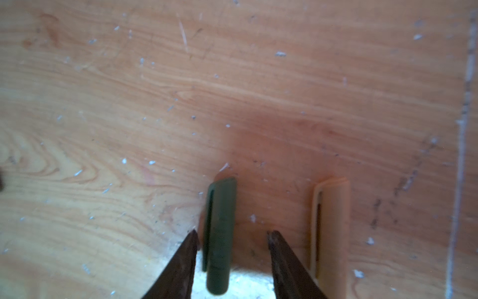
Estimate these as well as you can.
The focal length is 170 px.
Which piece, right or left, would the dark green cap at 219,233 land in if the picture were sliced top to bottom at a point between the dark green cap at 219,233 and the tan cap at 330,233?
left
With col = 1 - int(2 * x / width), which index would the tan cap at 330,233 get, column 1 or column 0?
column 0
